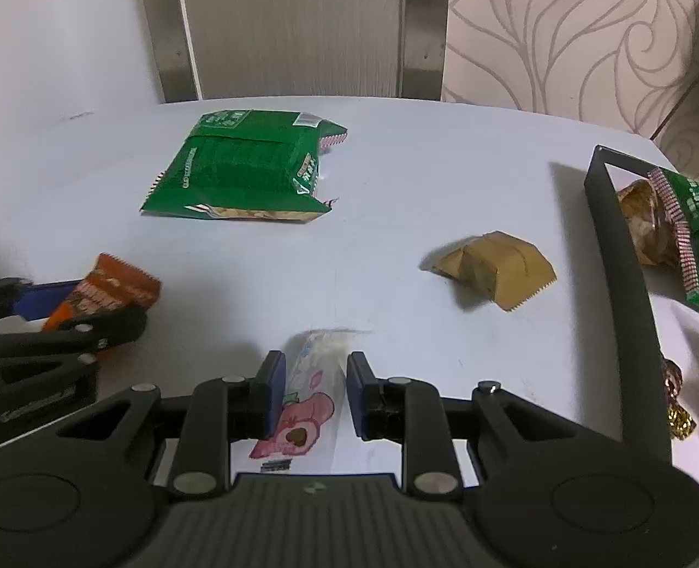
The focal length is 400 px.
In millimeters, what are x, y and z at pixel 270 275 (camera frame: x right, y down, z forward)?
(-48, -5, 246)

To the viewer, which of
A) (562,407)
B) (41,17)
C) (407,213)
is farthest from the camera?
(41,17)

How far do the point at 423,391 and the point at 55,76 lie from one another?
0.703m

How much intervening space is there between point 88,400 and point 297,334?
4.54 inches

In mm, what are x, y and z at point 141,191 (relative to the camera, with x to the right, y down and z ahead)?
(-175, -78, 307)

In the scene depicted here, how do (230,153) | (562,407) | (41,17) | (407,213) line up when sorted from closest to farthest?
(562,407)
(230,153)
(407,213)
(41,17)

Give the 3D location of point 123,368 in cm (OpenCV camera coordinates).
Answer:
(-12.4, 4.8, 19.8)

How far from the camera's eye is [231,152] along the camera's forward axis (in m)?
0.249

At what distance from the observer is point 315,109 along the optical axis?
40.0cm

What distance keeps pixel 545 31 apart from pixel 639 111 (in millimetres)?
216

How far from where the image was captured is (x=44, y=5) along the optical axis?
14.92 inches

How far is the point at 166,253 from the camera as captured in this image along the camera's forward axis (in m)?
0.259

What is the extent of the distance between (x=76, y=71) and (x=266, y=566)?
0.751 m

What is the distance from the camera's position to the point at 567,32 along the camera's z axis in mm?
432

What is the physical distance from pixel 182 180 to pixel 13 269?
0.167m

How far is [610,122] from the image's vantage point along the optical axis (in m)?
0.521

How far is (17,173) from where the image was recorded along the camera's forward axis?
1.133ft

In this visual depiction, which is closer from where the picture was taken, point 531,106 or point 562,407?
point 562,407

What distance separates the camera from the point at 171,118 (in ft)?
1.314

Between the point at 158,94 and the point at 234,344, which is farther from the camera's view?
the point at 158,94

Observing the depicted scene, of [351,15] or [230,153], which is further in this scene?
[351,15]

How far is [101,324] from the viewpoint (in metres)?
0.165

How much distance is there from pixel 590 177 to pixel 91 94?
740 mm
